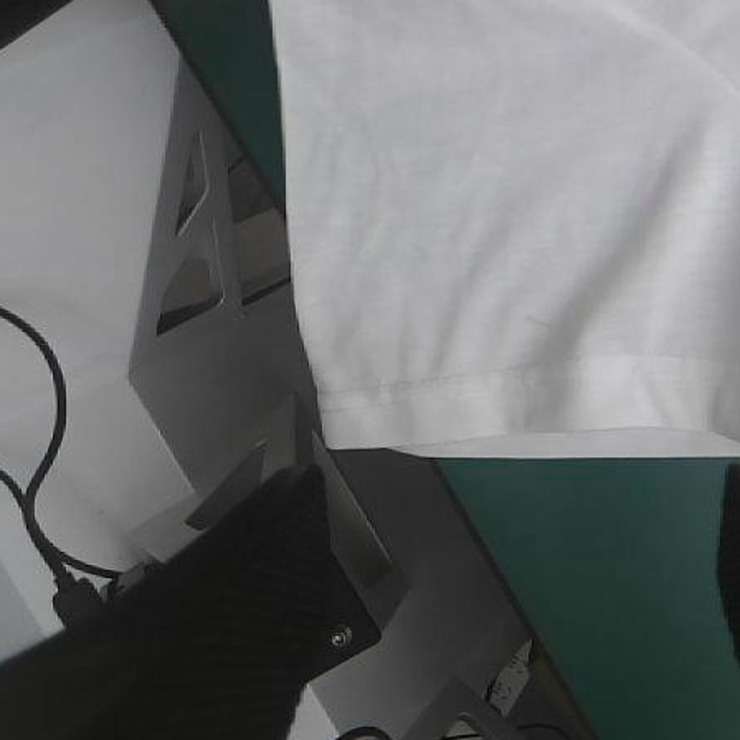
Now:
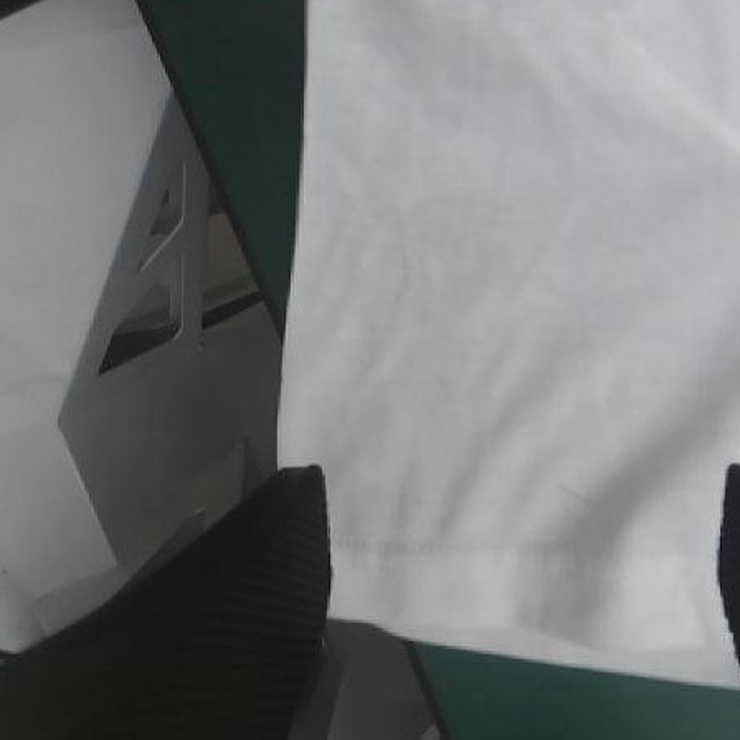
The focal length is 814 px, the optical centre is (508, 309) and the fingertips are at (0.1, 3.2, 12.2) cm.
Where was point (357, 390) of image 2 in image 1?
[353, 265]
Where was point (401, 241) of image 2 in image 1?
[369, 140]
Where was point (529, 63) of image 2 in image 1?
out of view
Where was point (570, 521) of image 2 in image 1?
[538, 343]
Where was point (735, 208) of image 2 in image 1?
[634, 69]
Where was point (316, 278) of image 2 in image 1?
[306, 180]
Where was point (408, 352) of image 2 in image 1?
[389, 229]
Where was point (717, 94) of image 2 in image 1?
out of view
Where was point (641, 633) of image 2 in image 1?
[604, 416]
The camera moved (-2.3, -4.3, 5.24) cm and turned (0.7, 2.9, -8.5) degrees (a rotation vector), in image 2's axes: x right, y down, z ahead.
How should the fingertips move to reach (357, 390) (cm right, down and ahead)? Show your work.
Same point in image 1: (353, 265)
Lens distortion: small
Without the rotation = (353, 265) rotated by (-0.7, -2.9, 8.5) degrees = (318, 249)
Shift in y = 249 − 390 = -141 px
Pixels from centre = 249 − 309 = -60 px
Depth = (focal length × move down − pixels from centre × move ahead) ÷ shift = (814 × (-4.3) − (-60) × 5.24) ÷ (-141) = (-3500.2 − (-314.4)) ÷ (-141) = -3185.8 ÷ (-141) = 22.6 cm
Right of the camera = (x − centre x) × depth ÷ focal length = (357 − 508) × 22.6 ÷ 814 = -4.2 cm
Down from the camera = (y − centre y) × depth ÷ focal length = (390 − 309) × 22.6 ÷ 814 = 2.2 cm
Offset = (right, down, depth) − fingertips = (-4.2, 2.2, 22.6) − (0.1, 3.2, 12.2) = (-4.3, -1.0, 10.4) cm
Between the fingers? no
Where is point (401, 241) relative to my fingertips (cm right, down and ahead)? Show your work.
Same point in image 1: (369, 140)
Lens distortion: small
Without the rotation = (369, 140) rotated by (-0.7, -2.9, 8.5) degrees = (353, 127)
Shift in y = 127 − 241 = -114 px
Pixels from centre = 127 − 309 = -182 px
Depth = (focal length × move down − pixels from centre × move ahead) ÷ shift = (814 × (-4.3) − (-182) × 5.24) ÷ (-114) = (-3500.2 − (-953.68)) ÷ (-114) = -2546.52 ÷ (-114) = 22.3 cm
Right of the camera = (x − centre x) × depth ÷ focal length = (401 − 508) × 22.3 ÷ 814 = -2.9 cm
Down from the camera = (y − centre y) × depth ÷ focal length = (241 − 309) × 22.3 ÷ 814 = -1.9 cm
Offset = (right, down, depth) − fingertips = (-2.9, -1.9, 22.3) − (0.1, 3.2, 12.2) = (-3.0, -5.1, 10.1) cm
Between the fingers? no
